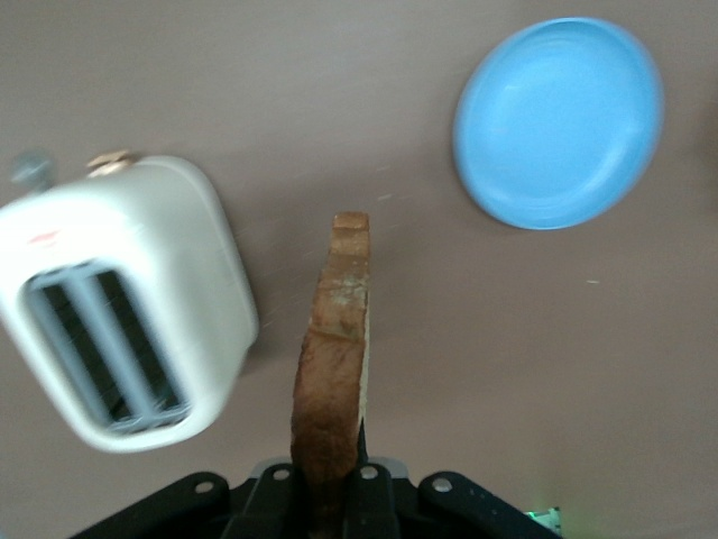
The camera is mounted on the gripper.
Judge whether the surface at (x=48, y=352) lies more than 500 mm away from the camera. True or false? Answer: false
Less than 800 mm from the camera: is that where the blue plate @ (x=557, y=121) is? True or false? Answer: true
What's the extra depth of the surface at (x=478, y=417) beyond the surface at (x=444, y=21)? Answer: 166 mm
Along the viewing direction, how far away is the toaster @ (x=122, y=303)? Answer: 335 mm
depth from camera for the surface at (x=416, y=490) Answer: 117 mm
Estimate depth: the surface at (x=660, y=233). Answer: 495 mm
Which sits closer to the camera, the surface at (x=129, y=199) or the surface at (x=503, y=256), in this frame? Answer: the surface at (x=129, y=199)
